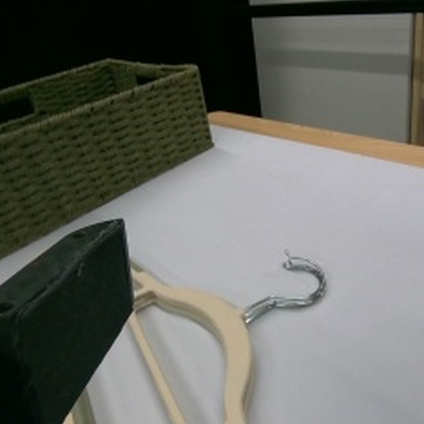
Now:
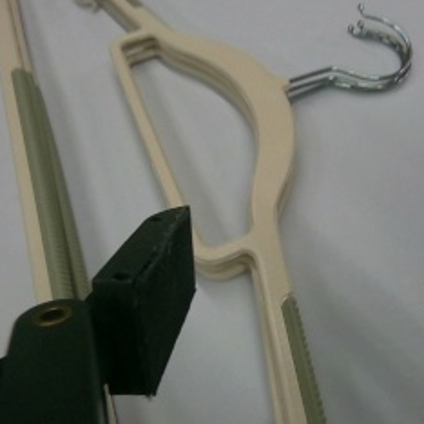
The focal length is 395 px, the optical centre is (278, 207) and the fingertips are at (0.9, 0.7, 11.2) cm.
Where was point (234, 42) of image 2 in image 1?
[207, 286]
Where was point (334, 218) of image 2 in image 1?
[285, 404]
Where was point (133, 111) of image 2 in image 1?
[139, 346]
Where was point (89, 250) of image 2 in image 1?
out of view
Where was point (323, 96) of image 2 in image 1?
[270, 315]
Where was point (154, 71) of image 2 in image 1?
[153, 314]
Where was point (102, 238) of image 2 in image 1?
out of view
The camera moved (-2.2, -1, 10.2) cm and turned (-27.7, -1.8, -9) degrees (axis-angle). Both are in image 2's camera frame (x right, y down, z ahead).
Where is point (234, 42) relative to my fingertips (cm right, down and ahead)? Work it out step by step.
Match in image 1: (207, 286)
Lens distortion: small
Corrected for the turn = (207, 286) rotated by (27.7, 1.8, 9) degrees = (222, 80)
Parallax in y = 80 - 42 = 38 px
Pixels from centre = 80 - 207 = -127 px
Depth = (focal length * move down - pixels from centre * move ahead) / parallax = (395 * (-1) - (-127) * 10.2) / 38 = (-395 - (-1295.4)) / 38 = 900.4 / 38 = 23.7 cm
Right of the camera = (x - centre x) * depth / focal length = (234 - 278) * 23.7 / 395 = -2.6 cm
Down from the camera = (y - centre y) * depth / focal length = (42 - 207) * 23.7 / 395 = -9.9 cm
From the fingertips = (right, down, depth) - fingertips = (-2.6, -9.9, 23.7) - (0.9, 0.7, 11.2) = (-3.5, -10.6, 12.5) cm
Between the fingers? no
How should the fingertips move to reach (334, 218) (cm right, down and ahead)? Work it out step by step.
Match in image 1: (285, 404)
Lens distortion: small
Corrected for the turn = (285, 404) rotated by (27.7, 1.8, 9) degrees = (283, 199)
Parallax in x = 283 - 334 = -51 px
Pixels from centre = 283 - 278 = 5 px
Depth = (focal length * move right - pixels from centre * move ahead) / parallax = (395 * (-2.2) - 5 * 10.2) / (-51) = (-869 - 51) / (-51) = -920 / (-51) = 18.0 cm
Right of the camera = (x - centre x) * depth / focal length = (334 - 278) * 18.0 / 395 = 2.6 cm
Down from the camera = (y - centre y) * depth / focal length = (218 - 207) * 18.0 / 395 = 0.5 cm
From the fingertips = (right, down, depth) - fingertips = (2.6, 0.5, 18.0) - (0.9, 0.7, 11.2) = (1.7, -0.2, 6.8) cm
Between the fingers? no
